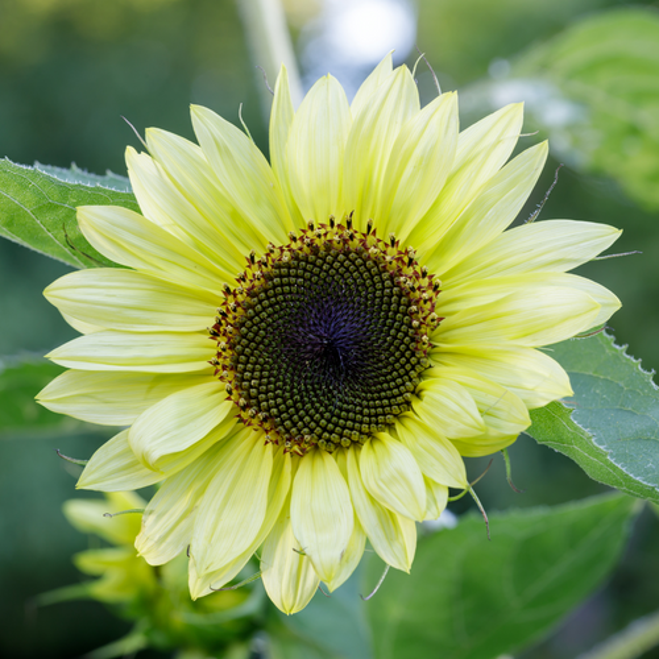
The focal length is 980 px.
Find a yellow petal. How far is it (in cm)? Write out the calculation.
Location: (535, 251)
Endpoints: (442, 276), (620, 231)
Size in pixels = √((620 − 442)² + (276 − 231)²) = 184 px
Physical size ≈ 4.5 cm
Distance = focal length × physical size ÷ size in pixels = 980 × 4.5 ÷ 184 = 24.0 cm
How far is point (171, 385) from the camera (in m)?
0.266
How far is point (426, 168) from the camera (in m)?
0.249
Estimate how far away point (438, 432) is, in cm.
24.0
